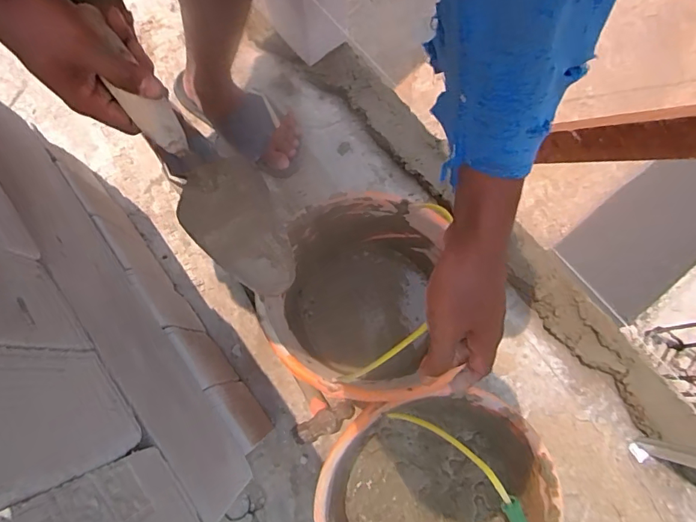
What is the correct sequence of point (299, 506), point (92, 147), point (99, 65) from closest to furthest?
point (99, 65) → point (299, 506) → point (92, 147)

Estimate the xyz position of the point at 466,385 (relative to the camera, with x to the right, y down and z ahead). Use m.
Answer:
(0.112, 0.118, 0.448)

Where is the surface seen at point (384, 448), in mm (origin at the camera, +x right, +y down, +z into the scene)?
(54, 276, 697)

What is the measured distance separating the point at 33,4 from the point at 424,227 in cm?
50.2

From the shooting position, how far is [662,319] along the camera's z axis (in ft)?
3.793

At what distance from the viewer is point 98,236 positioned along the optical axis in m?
0.640

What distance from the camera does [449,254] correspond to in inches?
14.53

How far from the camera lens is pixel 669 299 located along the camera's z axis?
3.853ft

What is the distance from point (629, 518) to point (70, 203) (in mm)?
966

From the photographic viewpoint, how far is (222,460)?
52.2 cm

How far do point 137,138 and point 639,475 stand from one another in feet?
3.531

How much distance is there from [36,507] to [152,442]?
0.526 feet

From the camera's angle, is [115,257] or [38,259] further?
[115,257]

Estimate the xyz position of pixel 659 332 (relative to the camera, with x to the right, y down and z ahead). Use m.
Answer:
(0.753, 0.174, 1.144)

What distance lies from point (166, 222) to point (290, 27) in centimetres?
42.8

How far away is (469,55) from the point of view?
11.57 inches

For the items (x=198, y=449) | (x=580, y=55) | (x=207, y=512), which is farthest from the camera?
(x=198, y=449)

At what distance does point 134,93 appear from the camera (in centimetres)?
38.9

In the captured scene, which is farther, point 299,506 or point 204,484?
point 299,506

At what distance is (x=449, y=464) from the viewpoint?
2.308 feet

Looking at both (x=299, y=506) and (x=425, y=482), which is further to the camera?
(x=299, y=506)

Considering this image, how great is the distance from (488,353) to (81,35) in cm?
41.5

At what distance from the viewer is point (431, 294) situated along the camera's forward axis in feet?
1.236
